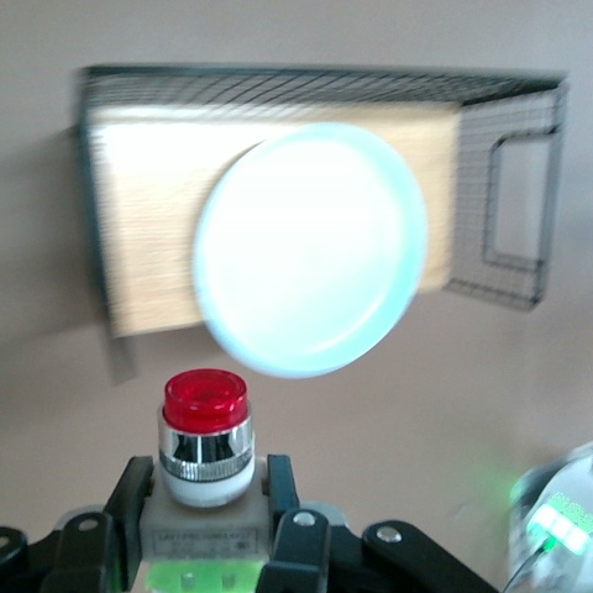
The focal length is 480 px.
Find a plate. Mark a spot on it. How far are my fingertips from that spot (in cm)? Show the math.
Where the fingertips would meet: pixel (209, 482), depth ≈ 16.4 cm
Plate: pixel (311, 235), depth ≈ 35.3 cm
Ahead = object depth − fingertip depth = 35.3 − 16.4 = 18.9 cm
Right of the fingertips ≈ 6.3 cm
Down from the fingertips ≈ -11.1 cm
Straight-line distance = √(ahead² + right² + down²) = √(18.9² + 6.3² + (-11.1)²) = 22.8 cm
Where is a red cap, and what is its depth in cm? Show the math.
Pixel: (204, 398)
Edge pixels: (165, 405), (246, 397)
Apparent size = √((246 − 165)² + (405 − 397)²) = 81 px
Real size ≈ 2.2 cm
Distance from the camera = focal length × real size ÷ apparent size = 480 × 2.2 ÷ 81 = 13.0 cm
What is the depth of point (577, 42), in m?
0.612
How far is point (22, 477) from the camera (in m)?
0.508
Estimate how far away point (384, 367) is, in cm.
63.5
